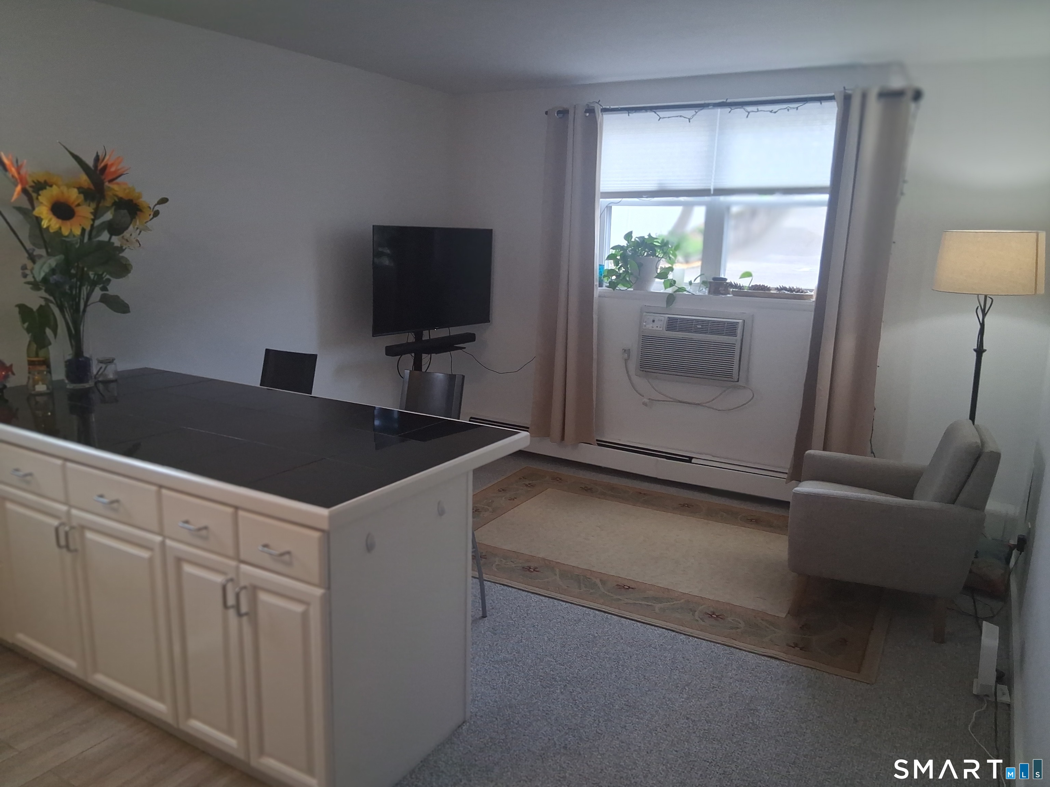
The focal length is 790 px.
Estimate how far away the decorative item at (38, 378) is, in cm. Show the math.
Edge pixels: (39, 357), (39, 394)
Physical size ≈ 13.8 cm
Size in the image = 394 - 357 = 37 px
Distance = focal length * physical size / size in the image = 790 * 13.8 / 37 = 294.6 cm
